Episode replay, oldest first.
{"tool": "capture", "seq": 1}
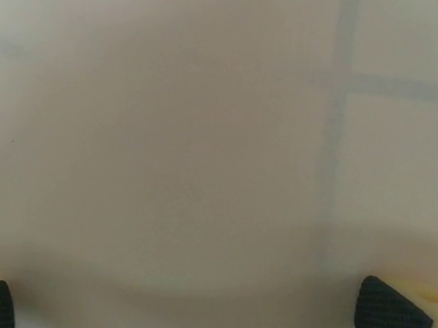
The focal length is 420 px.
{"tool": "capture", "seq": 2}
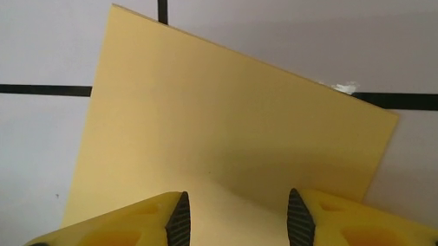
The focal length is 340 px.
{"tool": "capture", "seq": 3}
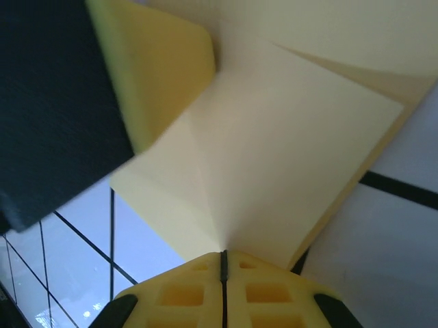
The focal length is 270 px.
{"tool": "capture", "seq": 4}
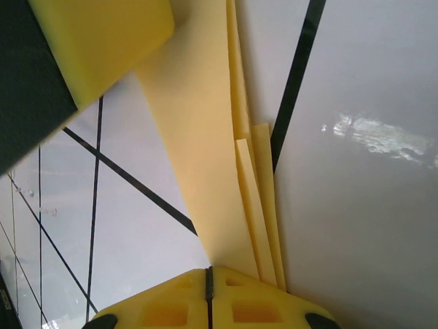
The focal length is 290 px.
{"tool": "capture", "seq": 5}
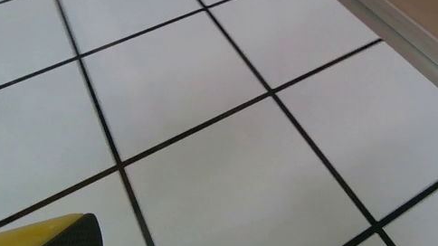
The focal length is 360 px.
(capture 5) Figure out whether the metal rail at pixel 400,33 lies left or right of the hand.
right
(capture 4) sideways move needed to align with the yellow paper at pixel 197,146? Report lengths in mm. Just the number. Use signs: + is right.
-4
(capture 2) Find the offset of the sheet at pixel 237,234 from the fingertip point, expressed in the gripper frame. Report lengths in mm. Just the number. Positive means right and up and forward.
-1, -15, 4
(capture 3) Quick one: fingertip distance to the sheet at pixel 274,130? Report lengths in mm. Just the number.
49
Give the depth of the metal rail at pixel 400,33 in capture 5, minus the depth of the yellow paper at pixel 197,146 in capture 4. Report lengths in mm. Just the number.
170
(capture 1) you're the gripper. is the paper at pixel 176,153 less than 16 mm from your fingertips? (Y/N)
N
